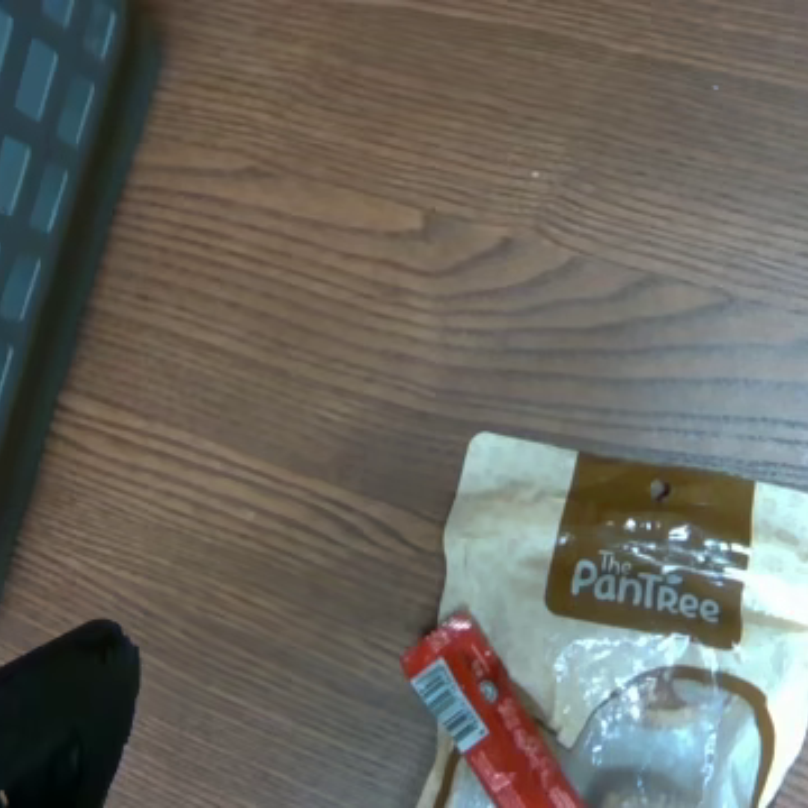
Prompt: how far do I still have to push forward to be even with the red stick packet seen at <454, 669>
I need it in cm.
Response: Close to 13.4cm.

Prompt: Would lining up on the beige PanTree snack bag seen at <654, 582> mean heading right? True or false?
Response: true

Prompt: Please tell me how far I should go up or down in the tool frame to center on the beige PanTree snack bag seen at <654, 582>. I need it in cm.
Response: It's 10.9cm down in the gripper's frame.

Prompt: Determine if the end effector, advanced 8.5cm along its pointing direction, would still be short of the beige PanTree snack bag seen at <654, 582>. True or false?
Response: true

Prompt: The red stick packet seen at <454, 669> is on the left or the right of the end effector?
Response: I'd say left.

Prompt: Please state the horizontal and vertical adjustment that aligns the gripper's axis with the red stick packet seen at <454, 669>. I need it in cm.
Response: You'd move 2.1cm left and 14.1cm down.

